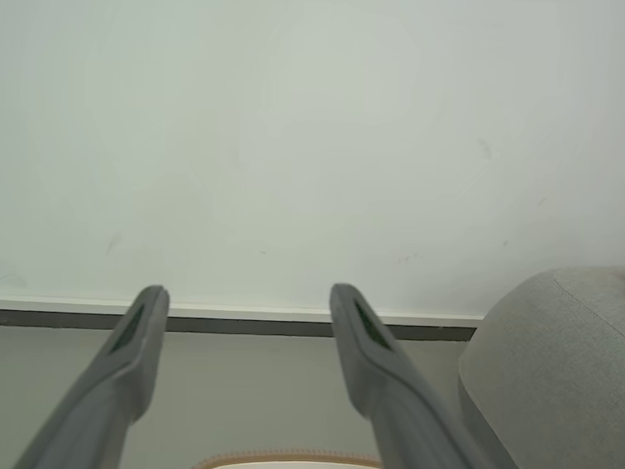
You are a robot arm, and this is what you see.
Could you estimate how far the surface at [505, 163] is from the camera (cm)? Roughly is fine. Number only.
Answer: 80
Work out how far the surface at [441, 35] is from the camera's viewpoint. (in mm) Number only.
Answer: 668
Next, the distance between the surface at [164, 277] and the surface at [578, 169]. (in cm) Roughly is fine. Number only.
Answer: 80
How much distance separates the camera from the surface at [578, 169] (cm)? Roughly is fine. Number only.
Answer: 85
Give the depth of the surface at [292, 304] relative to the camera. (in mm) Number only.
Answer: 837
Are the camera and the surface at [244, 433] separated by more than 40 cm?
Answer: Yes
